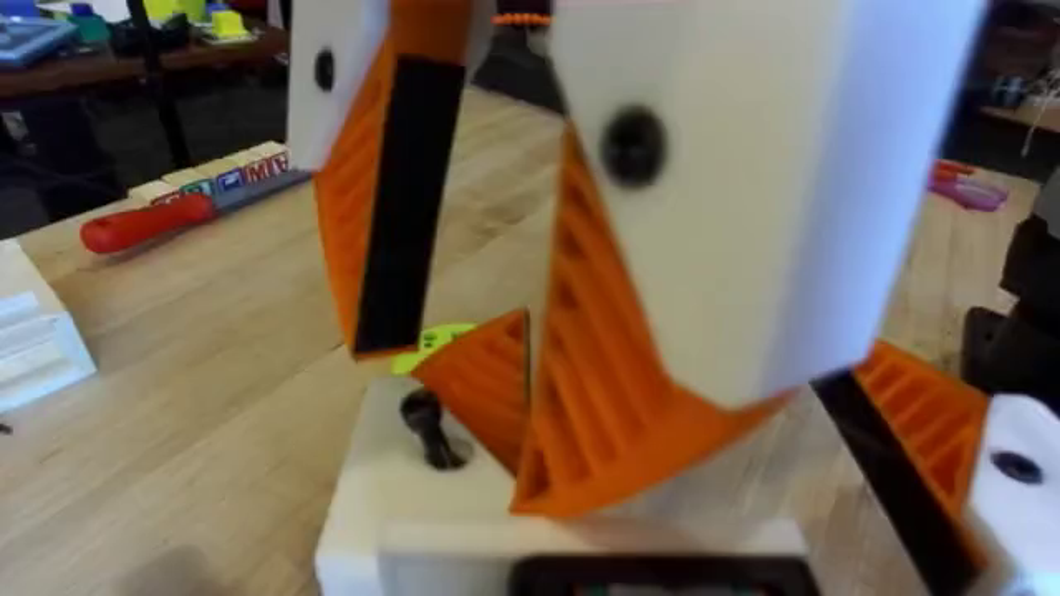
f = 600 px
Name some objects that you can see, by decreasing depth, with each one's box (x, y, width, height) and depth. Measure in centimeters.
- purple scissors: [929, 175, 80, 37]; 68.9 cm
- yellow-green plastic object: [391, 323, 84, 53]; 40.7 cm

